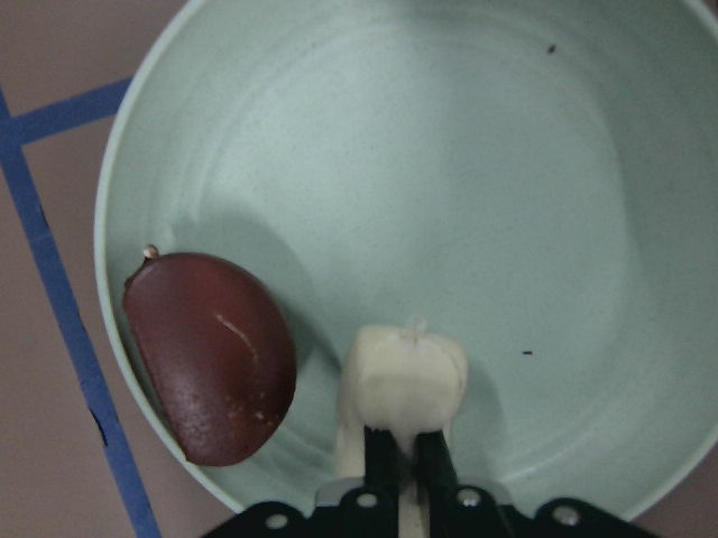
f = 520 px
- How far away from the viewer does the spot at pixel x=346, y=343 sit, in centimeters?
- Depth: 18.0 cm.
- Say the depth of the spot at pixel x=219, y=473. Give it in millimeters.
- Close to 170 mm.
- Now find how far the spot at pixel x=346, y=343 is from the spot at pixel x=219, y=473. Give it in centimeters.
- Roughly 5.9 cm in a straight line.
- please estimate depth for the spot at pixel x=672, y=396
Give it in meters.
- It's roughly 0.164 m from the lens.
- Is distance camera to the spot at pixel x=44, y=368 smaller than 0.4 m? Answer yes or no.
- Yes
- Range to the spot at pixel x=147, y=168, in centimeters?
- About 16.2 cm from the camera.
